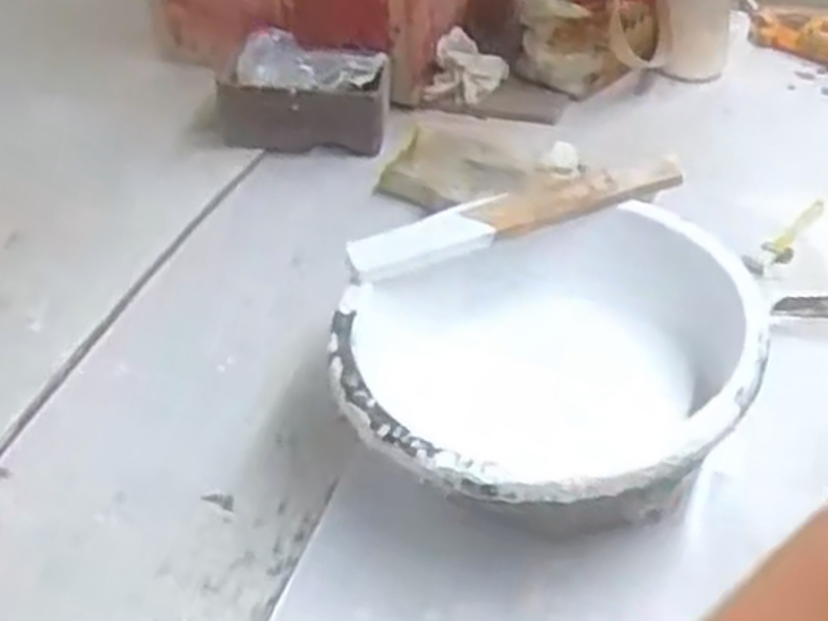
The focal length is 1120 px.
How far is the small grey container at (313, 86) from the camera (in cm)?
86.5
